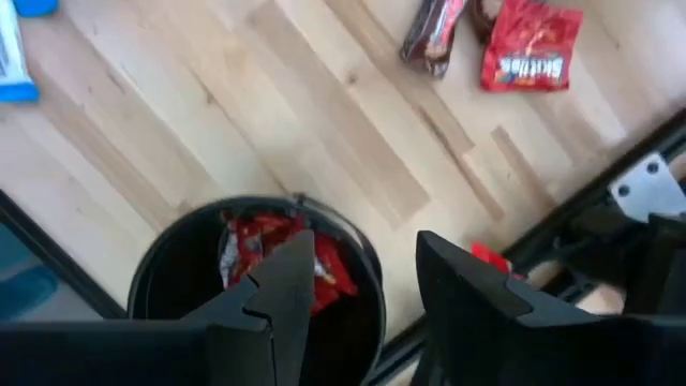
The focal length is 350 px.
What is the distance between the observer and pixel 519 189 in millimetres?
312

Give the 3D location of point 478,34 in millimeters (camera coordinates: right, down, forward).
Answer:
(114, -129, 287)

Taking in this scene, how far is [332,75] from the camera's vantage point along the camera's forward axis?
29.0 centimetres

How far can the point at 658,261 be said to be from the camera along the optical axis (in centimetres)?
19.3

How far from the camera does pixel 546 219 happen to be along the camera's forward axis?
12.48 inches

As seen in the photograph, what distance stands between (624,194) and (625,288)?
0.341 ft

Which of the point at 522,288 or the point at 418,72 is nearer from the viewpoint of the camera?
the point at 522,288

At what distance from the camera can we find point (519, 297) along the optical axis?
0.218 ft

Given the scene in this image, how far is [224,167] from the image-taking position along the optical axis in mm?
296

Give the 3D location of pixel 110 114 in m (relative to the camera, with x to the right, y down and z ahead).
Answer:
(-0.189, -0.063, 0.285)

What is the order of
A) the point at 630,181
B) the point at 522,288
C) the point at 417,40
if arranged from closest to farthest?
the point at 522,288
the point at 417,40
the point at 630,181

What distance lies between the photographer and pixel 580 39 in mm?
294

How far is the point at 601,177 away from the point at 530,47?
137mm

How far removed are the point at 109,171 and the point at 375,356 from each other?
0.259m

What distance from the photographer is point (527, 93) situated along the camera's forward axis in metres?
0.299

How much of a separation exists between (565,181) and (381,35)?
0.686 ft

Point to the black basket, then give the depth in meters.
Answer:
[161,280], 0.209 meters

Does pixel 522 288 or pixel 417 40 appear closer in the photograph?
pixel 522 288
